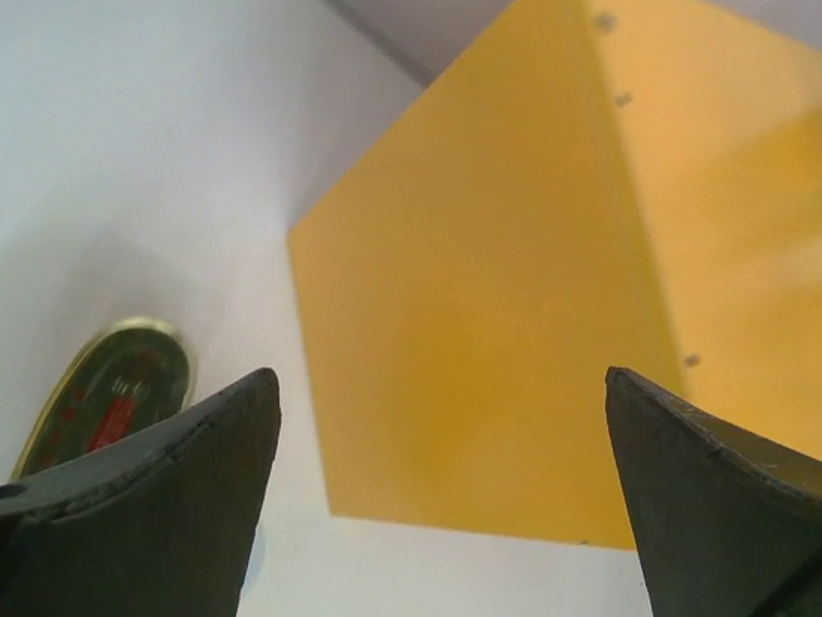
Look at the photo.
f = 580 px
Q1. Which side edge of the image is the oval tin seen at (132,378) not close to, left or right?
A1. right

Q2. Suppose the left side of the image were blacked out. Would the part of the oval tin seen at (132,378) be hidden?
A2. yes

